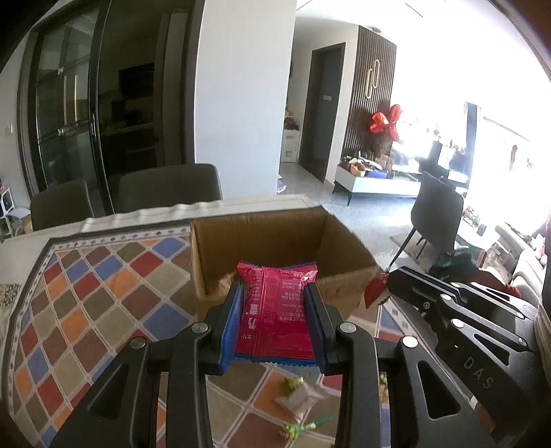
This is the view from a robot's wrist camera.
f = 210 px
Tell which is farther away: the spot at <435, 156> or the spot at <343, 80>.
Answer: That's the spot at <435, 156>.
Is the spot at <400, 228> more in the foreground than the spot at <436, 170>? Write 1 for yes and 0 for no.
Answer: 1
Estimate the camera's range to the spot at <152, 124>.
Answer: I'd say 2.39m.
